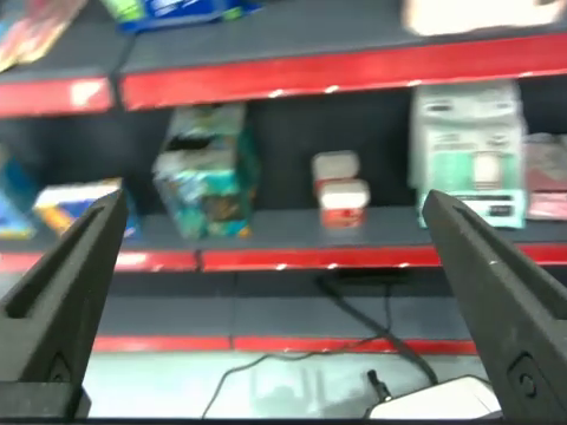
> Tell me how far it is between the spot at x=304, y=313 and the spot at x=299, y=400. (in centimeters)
~24.2 centimeters.
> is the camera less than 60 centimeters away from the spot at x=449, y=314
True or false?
False.
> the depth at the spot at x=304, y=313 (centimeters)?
~105.7 centimeters.
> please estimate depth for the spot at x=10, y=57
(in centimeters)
~47.7 centimeters.
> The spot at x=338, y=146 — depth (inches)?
~34.2 inches.
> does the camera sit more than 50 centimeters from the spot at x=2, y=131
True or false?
True.
